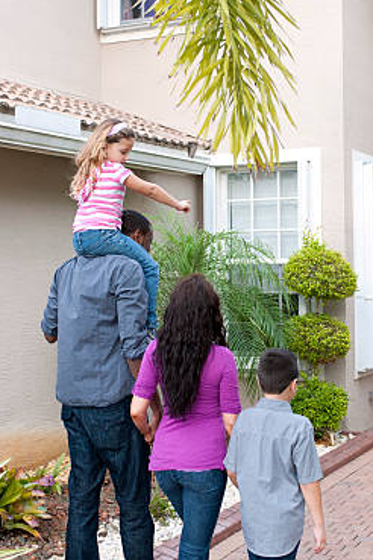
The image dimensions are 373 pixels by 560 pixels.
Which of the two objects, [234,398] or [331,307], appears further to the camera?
[331,307]

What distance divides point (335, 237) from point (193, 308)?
5.32m

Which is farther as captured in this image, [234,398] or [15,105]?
[15,105]

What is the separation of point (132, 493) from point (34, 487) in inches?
80.2

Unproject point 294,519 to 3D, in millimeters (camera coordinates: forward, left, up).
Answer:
(3782, -445, -980)

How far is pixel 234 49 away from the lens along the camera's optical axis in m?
3.62

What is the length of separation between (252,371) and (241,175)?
2.23 m

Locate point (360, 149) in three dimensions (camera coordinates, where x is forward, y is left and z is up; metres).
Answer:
(9.46, -1.82, 1.36)

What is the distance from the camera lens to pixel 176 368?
3951mm

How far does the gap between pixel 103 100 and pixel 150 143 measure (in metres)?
2.28

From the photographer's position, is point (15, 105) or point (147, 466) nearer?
point (147, 466)

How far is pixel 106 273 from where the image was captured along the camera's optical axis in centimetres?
433

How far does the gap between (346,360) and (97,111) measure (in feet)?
11.3

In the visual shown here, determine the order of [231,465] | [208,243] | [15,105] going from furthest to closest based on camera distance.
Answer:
[208,243] → [15,105] → [231,465]

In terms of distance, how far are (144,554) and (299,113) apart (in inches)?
230

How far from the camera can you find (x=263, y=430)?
382 centimetres

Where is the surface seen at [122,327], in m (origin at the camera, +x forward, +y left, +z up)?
(4.28, 0.30, -0.22)

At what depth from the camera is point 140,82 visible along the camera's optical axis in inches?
396

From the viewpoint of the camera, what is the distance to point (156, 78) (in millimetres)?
9935

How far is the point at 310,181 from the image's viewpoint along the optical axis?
9.13 meters

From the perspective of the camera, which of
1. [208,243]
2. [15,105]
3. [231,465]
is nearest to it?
[231,465]

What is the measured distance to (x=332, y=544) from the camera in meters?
5.87

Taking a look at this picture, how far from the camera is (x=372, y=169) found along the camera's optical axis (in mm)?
9481
